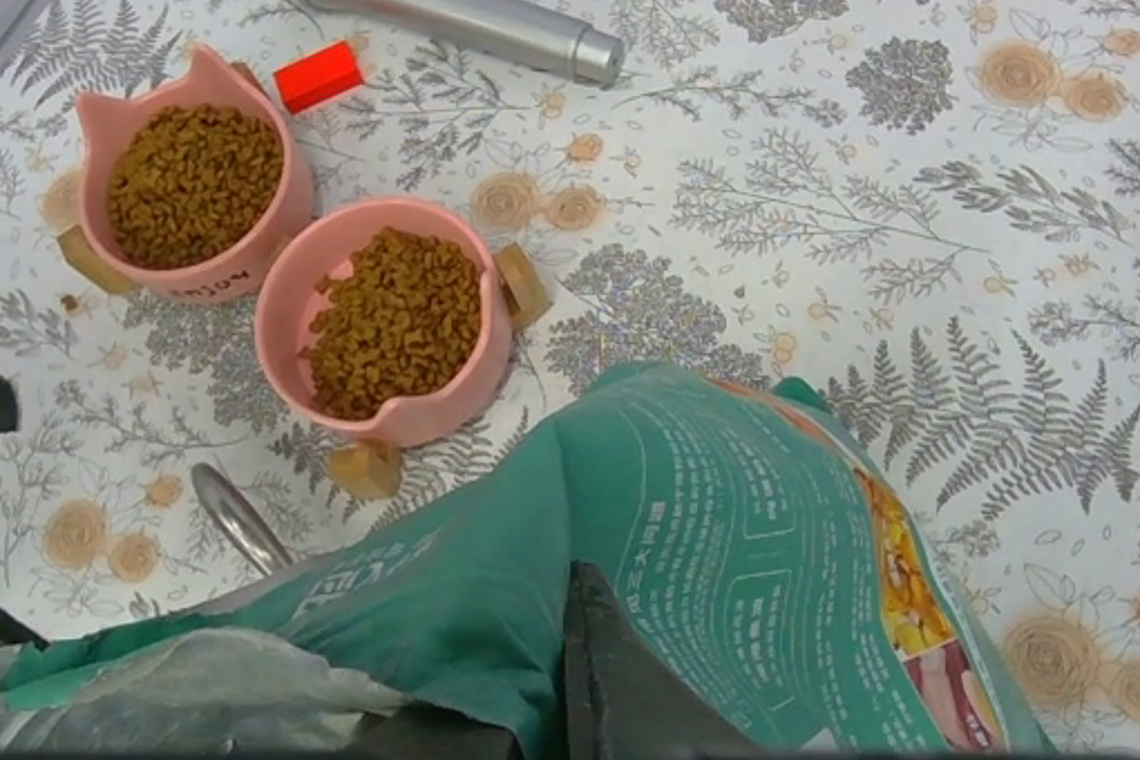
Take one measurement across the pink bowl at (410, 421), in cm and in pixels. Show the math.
Physical size ~ 13.3 cm
Edges: (255, 323), (508, 323)
Size in the image = 508 - 255 = 253 px
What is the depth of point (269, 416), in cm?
53.7
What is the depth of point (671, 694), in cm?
9.3
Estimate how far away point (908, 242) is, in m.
0.505
